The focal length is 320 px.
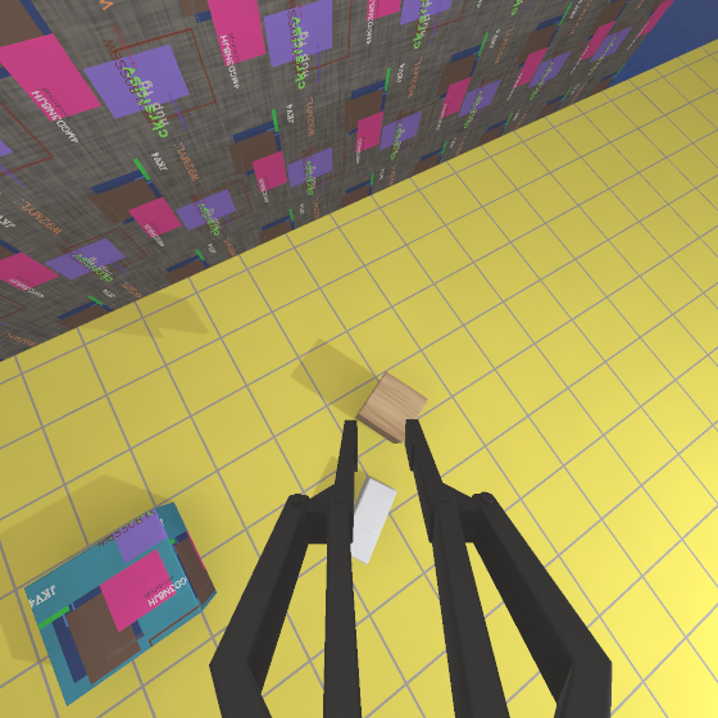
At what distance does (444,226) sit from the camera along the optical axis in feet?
1.06

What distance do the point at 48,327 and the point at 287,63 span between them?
68.1 cm

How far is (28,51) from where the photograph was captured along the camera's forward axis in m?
0.34

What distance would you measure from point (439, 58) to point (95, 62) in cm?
56.5

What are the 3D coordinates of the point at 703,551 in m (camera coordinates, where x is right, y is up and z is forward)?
(0.278, -0.156, 0.261)

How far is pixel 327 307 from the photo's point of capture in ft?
0.95

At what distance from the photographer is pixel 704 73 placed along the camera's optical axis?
42.1 centimetres

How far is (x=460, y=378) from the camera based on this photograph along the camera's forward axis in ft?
0.93

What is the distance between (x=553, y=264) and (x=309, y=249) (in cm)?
24.2

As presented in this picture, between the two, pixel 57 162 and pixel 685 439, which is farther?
pixel 57 162

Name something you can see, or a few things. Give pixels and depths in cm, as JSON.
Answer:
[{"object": "block", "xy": [391, 408], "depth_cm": 23.3}, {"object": "box", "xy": [119, 599], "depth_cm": 19.7}]

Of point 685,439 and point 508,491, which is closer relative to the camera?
point 508,491

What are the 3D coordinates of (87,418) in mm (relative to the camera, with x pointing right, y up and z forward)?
(-210, -46, 249)

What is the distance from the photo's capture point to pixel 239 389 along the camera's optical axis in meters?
0.27

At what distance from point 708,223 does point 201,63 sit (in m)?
0.64

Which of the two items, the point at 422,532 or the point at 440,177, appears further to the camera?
the point at 440,177

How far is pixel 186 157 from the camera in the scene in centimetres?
51.9

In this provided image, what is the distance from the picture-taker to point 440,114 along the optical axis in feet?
2.45
